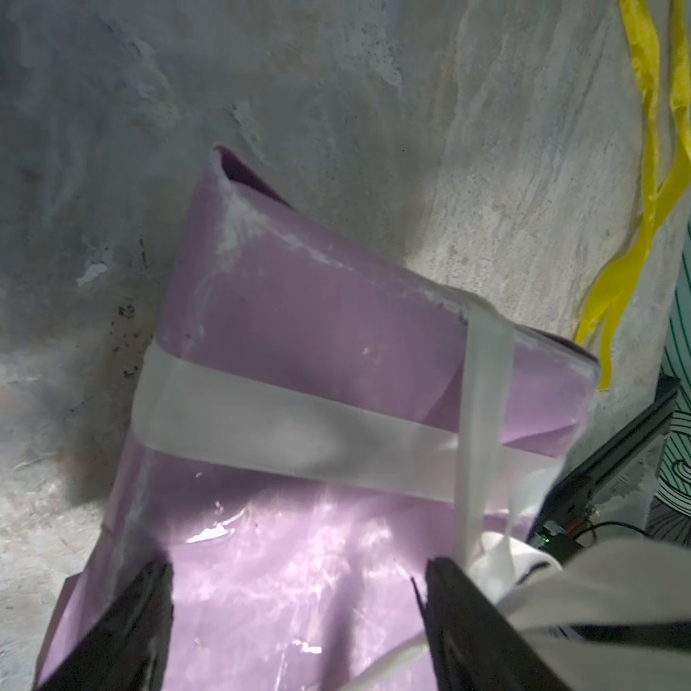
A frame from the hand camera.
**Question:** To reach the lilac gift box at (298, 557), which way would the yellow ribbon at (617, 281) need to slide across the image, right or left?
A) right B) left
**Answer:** B

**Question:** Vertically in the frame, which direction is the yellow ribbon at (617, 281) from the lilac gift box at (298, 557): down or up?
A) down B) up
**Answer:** B

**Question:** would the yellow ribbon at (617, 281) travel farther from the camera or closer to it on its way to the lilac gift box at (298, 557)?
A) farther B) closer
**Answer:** B

